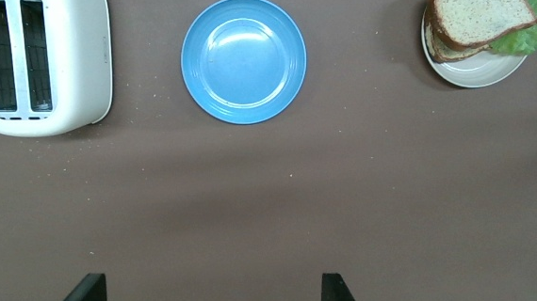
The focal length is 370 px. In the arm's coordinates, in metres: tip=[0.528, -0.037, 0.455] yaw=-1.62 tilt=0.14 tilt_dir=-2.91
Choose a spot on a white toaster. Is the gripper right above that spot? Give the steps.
White toaster: pixel (35, 69)
Where the gripper would land: (221, 120)
Gap right in the image ≈ -0.227 m
Gap up in the image ≈ 0.092 m
Image right, in the arm's axes = (cos(yaw), sin(yaw)) = (cos(-1.62), sin(-1.62)) = (-0.049, -0.999)
Image up, in the arm's axes = (-sin(yaw), cos(yaw)) = (0.999, -0.049)
Move = gap right * image right + gap up * image up = -0.227 * (-0.049, -0.999) + 0.092 * (0.999, -0.049) = (0.103, 0.222) m
Target = tip + move = (0.528, -0.037) + (0.103, 0.222) = (0.631, 0.185) m
Length of the move = sqrt(0.103^2 + 0.222^2) = 0.245 m
Lined up (within 0.02 m)? 0.245 >= 0.02, so no
